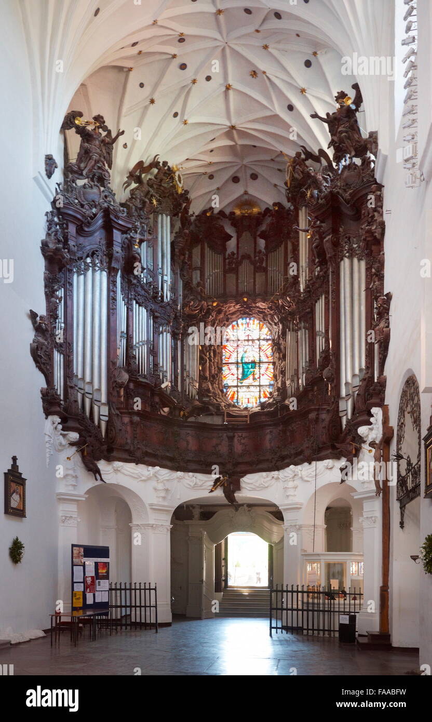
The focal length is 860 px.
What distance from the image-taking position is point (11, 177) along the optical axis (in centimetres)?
1744

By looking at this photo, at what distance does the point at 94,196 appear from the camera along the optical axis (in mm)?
21422

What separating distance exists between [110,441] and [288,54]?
1141 cm

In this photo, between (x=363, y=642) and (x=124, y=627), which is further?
(x=124, y=627)

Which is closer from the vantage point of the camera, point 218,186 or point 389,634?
point 389,634

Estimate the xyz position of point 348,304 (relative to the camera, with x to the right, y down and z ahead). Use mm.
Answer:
(3035, -1294, 19844)

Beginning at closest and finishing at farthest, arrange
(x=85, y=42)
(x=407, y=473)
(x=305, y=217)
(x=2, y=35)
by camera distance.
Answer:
(x=407, y=473) < (x=2, y=35) < (x=85, y=42) < (x=305, y=217)

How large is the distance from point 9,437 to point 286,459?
8450 millimetres

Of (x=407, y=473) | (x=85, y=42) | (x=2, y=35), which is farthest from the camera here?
(x=85, y=42)

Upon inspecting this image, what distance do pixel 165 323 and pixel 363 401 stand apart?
8.50 meters

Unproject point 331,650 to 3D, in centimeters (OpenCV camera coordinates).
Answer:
(203, 511, 1526)

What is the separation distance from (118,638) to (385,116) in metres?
11.9

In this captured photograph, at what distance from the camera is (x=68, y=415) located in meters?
19.5

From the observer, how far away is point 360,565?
19.7 m

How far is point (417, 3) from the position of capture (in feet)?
41.5

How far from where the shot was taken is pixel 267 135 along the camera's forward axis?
86.0 ft

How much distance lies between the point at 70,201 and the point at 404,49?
8482 mm

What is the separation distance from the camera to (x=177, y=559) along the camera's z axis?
90.0 ft

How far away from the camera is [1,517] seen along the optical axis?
1577cm

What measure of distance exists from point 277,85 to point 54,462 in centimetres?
1228

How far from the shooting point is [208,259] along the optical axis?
28.3 m

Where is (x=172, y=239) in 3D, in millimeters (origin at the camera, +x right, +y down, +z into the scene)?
(-1359, -3756, 26766)

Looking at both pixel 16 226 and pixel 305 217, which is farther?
pixel 305 217
